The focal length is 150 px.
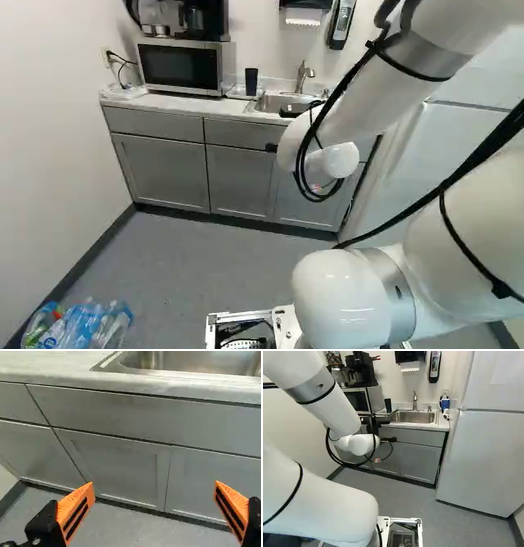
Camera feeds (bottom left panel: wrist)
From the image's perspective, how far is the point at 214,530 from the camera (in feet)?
2.824

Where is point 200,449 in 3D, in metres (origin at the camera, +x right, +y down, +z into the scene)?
(0.222, 0.000, 0.461)

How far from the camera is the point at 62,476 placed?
96.4cm

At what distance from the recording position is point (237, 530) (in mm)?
118

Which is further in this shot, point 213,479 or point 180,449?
point 213,479

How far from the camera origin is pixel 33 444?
2.516 ft

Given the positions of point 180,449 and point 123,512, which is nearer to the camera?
point 180,449

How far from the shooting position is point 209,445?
0.431m

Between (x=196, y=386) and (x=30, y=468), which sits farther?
(x=30, y=468)

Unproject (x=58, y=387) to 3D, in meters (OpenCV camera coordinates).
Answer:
(-0.199, -0.173, 0.465)

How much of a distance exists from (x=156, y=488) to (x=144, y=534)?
1.236 feet

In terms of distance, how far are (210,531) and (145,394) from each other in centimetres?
91.2

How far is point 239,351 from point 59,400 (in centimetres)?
73.6

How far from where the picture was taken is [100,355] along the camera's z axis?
1.706ft

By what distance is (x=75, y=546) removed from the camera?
923mm

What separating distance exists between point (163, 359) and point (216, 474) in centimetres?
58.4

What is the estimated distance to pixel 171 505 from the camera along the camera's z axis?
81.6 cm

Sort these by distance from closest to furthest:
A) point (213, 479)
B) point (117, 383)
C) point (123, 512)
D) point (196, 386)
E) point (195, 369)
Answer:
point (196, 386)
point (117, 383)
point (213, 479)
point (195, 369)
point (123, 512)

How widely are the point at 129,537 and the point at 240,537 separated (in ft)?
3.040

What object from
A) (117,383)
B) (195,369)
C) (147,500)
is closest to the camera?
(117,383)

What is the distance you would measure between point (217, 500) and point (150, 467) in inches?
18.20

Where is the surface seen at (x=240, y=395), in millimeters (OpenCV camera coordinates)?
(243, -119, 306)

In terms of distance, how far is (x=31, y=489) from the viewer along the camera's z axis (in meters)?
1.228
